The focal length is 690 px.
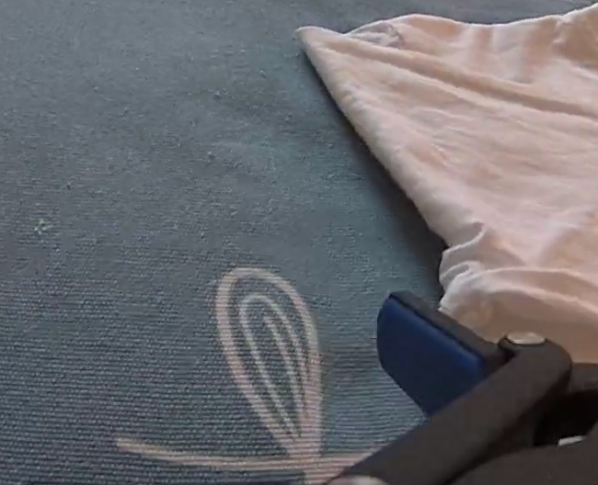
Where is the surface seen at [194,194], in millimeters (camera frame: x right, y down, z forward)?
(-32, -15, 211)

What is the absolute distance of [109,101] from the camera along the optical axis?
232mm

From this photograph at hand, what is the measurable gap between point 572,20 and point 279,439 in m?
0.294

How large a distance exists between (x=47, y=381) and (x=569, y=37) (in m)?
0.313

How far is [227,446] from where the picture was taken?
159 mm

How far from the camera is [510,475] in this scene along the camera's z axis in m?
0.070

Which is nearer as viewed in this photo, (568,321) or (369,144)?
(568,321)

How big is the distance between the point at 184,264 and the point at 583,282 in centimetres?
12.8

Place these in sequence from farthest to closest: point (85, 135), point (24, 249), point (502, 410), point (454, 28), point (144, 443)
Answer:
point (454, 28), point (85, 135), point (24, 249), point (144, 443), point (502, 410)

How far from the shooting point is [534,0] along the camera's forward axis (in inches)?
14.86

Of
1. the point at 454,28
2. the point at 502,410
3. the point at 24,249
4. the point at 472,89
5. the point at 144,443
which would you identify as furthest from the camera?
the point at 454,28

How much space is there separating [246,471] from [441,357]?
2.30 inches

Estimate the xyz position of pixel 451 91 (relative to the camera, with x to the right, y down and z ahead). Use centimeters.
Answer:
(6.4, -6.0, 27.6)

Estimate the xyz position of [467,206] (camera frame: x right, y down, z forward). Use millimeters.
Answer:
(57, -11, 226)

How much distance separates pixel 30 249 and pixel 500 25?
0.878ft

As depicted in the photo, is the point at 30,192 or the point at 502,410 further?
the point at 30,192

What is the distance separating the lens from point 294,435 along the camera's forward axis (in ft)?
0.541

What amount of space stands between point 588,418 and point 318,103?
0.603ft

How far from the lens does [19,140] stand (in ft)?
0.687

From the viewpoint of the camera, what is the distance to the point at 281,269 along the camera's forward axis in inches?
7.82

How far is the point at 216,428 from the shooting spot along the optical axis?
0.161 m

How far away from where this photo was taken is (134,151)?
0.218 meters

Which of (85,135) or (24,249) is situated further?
(85,135)
